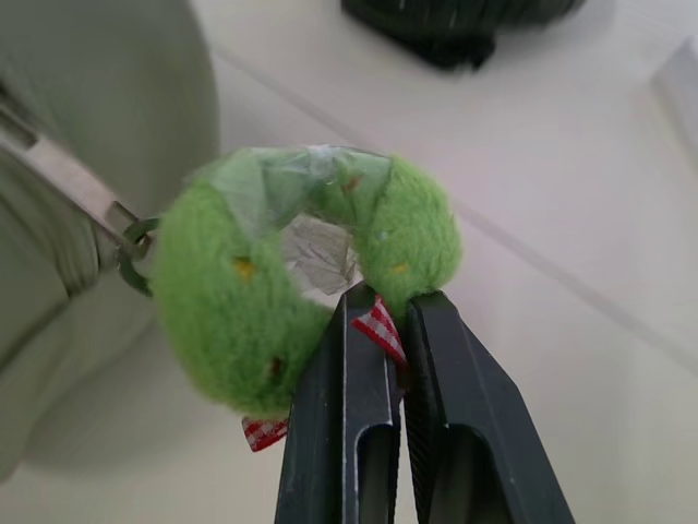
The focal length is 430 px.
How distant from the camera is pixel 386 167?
9.7 centimetres

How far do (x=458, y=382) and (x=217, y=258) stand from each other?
42 mm

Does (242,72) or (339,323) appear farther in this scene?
(242,72)

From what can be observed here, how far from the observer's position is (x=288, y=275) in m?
0.078

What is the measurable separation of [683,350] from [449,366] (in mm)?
253

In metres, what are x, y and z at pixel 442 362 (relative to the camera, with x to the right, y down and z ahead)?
(0.015, 0.016, 0.067)

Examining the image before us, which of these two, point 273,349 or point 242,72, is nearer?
point 273,349

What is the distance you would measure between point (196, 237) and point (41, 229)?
2.39 inches

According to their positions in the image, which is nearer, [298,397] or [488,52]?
[298,397]

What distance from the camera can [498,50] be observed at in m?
0.334

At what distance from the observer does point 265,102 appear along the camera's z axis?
0.880ft

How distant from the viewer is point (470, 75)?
0.316m

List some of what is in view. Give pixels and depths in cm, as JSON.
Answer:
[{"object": "green plush keychain", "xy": [273, 296], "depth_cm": 7.4}]

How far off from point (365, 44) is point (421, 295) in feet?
0.913

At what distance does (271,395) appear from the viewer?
0.074 metres

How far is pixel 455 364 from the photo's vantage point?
6.7 centimetres

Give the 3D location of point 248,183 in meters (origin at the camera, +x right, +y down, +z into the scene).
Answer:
(-0.018, -0.014, 0.079)

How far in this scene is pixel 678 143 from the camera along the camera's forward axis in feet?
0.998
